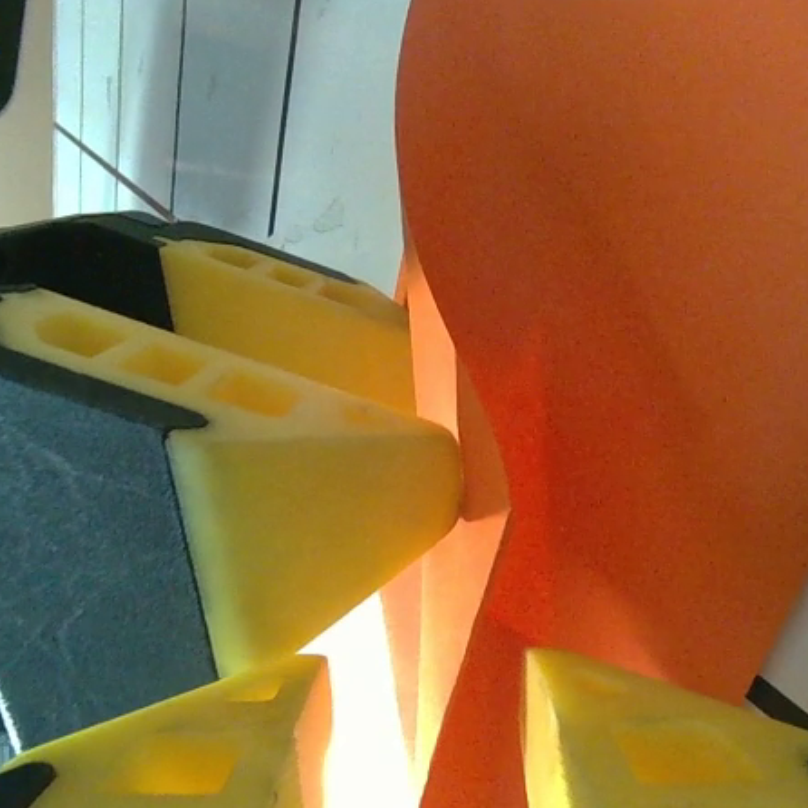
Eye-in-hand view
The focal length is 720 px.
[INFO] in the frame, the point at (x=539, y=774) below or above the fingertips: below
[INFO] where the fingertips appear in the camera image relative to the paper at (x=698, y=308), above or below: below
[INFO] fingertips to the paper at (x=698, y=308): 6.0 centimeters
